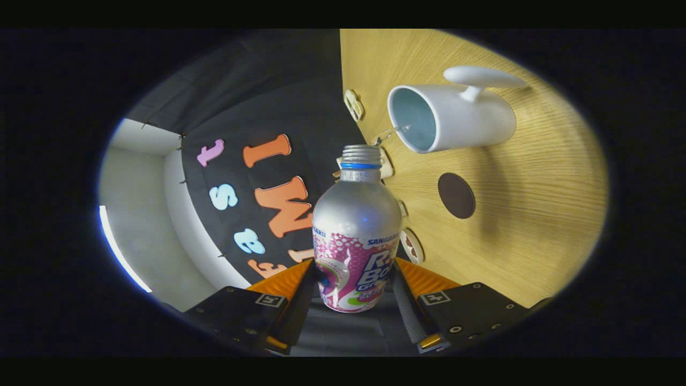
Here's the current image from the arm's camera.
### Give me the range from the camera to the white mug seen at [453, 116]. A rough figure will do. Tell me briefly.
Estimated at 7 cm.

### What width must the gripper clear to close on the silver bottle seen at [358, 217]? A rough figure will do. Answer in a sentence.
That'd be about 6 cm.

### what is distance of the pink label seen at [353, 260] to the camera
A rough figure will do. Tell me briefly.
Roughly 10 cm.

